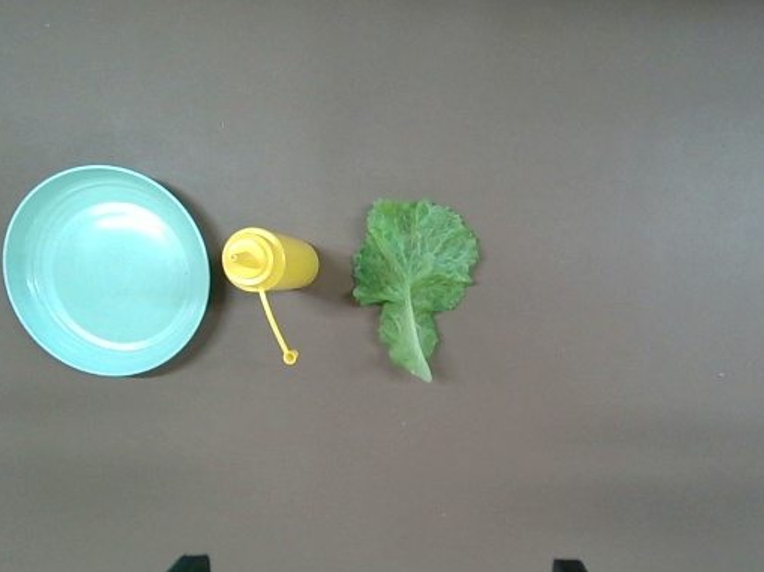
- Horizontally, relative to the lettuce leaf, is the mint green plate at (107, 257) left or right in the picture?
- Left
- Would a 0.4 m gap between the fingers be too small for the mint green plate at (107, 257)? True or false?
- False
